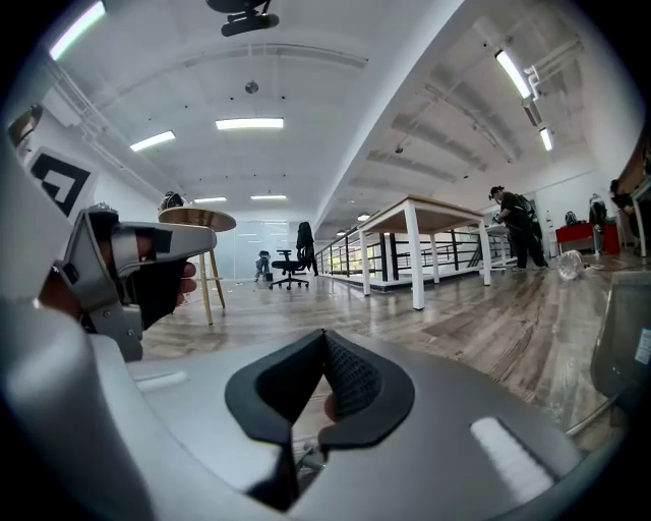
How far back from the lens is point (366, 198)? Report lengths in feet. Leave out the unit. 58.1
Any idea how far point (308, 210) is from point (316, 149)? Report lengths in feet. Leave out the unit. 25.5
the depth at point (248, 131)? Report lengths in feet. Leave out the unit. 27.4
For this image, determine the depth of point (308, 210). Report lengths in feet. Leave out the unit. 58.4
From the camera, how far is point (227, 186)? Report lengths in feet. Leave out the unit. 47.6
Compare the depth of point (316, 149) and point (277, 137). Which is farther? point (316, 149)
